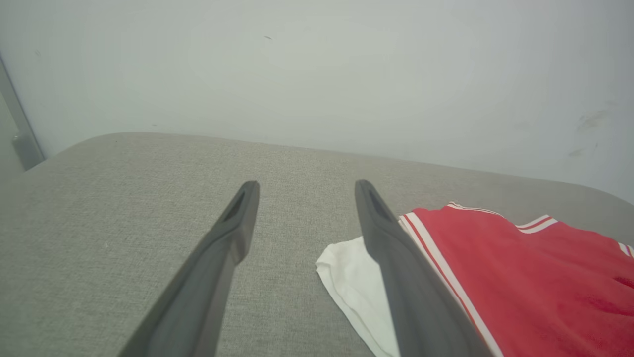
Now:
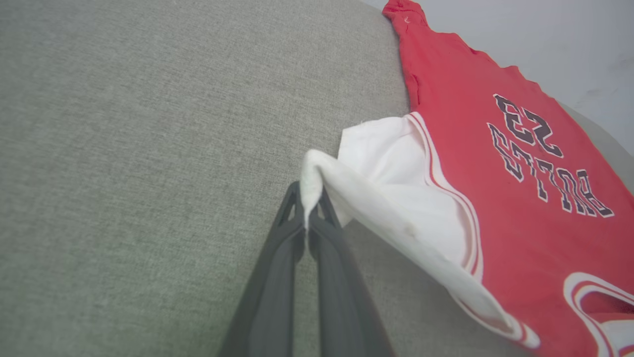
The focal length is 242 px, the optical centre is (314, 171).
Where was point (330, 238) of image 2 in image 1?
moved
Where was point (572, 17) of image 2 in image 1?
[510, 105]
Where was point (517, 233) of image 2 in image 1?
out of view
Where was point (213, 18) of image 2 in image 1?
[141, 252]
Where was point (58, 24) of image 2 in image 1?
out of view
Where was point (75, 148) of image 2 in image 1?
out of view
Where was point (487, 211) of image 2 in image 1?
out of view
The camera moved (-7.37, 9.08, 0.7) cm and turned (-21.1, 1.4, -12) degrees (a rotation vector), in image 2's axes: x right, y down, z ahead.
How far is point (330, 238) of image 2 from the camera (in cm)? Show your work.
Same point in image 1: it moved, so can't triangulate
Depth ≈ 7.2 cm
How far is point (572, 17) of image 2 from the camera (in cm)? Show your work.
Same point in image 1: (510, 105)
Lens distortion: too large to triangulate
Depth ≈ 49.5 cm
